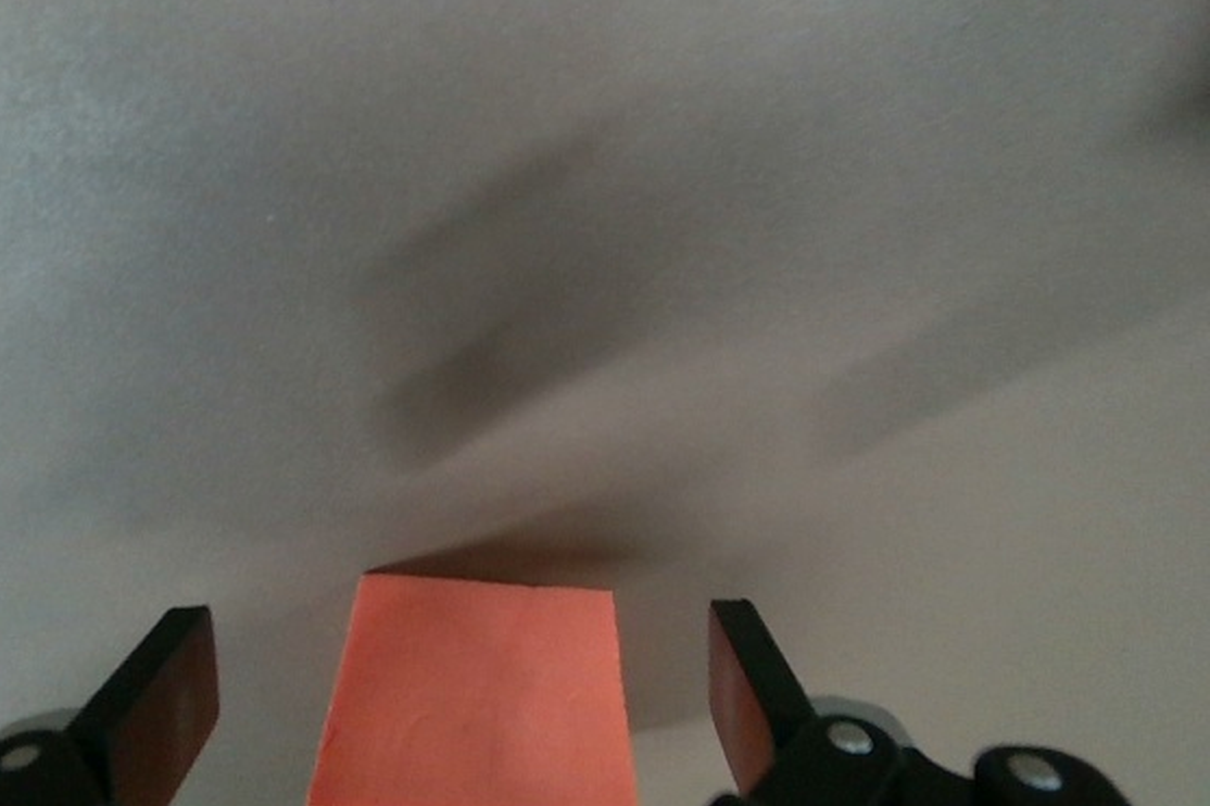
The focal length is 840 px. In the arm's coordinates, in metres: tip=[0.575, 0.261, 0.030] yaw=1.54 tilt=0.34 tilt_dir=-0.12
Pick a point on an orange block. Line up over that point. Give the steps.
Orange block: at (479, 704)
Going straight down, the gripper lands at: (476, 498)
Error right in the picture ≈ 0.003 m
Error up in the picture ≈ -0.026 m
Picture right, in the arm's axes = (cos(yaw), sin(yaw)) = (cos(1.54), sin(1.54)) = (0.031, 1.000)
Picture up, in the arm's axes = (-sin(yaw), cos(yaw)) = (-1.000, 0.031)
Move = error right × picture right + error up × picture up = 0.003 × (0.031, 1.000) + (-0.026) × (-1.000, 0.031) = (0.026, 0.002) m
Target = tip + move = (0.575, 0.261) + (0.026, 0.002) = (0.601, 0.263) m
Length of the move = √(0.026² + 0.002²) = 0.026 m
Already lined up (within 0.02 m)? 0.026 ≥ 0.02, so no
